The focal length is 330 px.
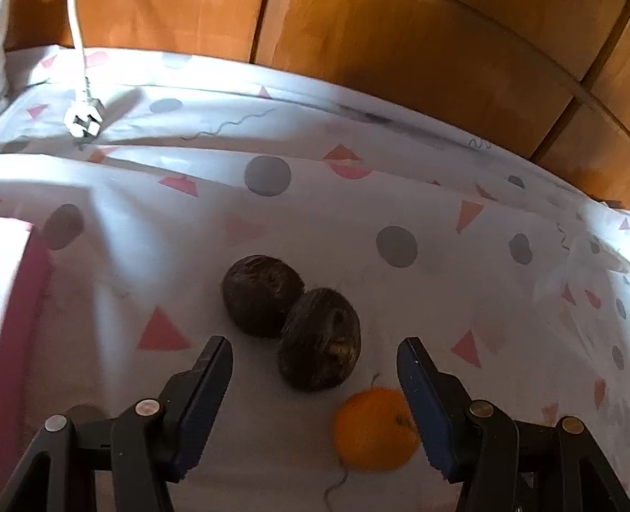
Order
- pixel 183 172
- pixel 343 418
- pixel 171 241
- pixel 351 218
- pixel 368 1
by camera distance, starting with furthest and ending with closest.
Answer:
pixel 368 1 → pixel 351 218 → pixel 183 172 → pixel 171 241 → pixel 343 418

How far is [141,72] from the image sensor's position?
0.254 meters

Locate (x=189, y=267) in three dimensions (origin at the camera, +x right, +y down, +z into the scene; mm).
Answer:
(-67, 6, 168)

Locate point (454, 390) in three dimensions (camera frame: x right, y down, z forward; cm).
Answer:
(3.9, 3.7, 8.1)

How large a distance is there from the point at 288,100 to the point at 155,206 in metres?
0.183

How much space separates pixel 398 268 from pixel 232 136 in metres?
0.159

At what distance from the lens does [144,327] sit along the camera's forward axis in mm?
141

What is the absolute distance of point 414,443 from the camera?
12.4cm

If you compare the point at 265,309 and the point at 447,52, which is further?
the point at 447,52

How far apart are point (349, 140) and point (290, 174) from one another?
0.312 feet

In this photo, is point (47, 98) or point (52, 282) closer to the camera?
point (52, 282)

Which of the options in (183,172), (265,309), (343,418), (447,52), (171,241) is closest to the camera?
(343,418)

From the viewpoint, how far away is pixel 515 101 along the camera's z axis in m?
0.319

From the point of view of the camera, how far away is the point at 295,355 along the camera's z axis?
136mm

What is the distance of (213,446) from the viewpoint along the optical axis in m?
0.120

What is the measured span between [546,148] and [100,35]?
1.895 feet

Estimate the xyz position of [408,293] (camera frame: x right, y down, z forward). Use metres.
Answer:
(0.060, 0.024, 0.207)

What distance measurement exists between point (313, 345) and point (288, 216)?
0.100 m

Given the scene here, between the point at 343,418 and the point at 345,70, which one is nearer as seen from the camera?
the point at 343,418

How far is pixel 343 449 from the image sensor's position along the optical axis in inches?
4.93

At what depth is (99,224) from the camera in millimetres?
160

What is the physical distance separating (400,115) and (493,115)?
0.425 ft

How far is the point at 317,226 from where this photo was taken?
21.6cm
